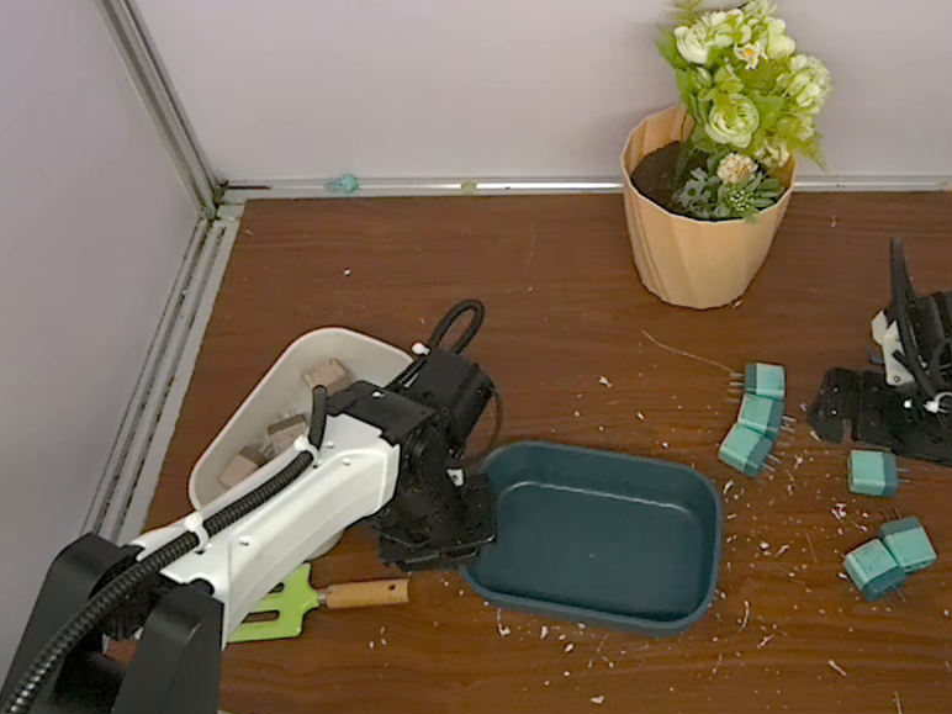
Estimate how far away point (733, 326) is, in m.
1.102
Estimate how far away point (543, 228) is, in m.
1.194
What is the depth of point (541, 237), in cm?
119.2
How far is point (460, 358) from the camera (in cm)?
73.3
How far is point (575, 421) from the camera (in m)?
1.010
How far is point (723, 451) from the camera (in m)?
0.955
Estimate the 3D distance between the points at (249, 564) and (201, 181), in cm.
87.1
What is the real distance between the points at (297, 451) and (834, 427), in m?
0.487
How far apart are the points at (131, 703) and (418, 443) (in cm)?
24.2
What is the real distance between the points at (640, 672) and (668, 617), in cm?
8.0
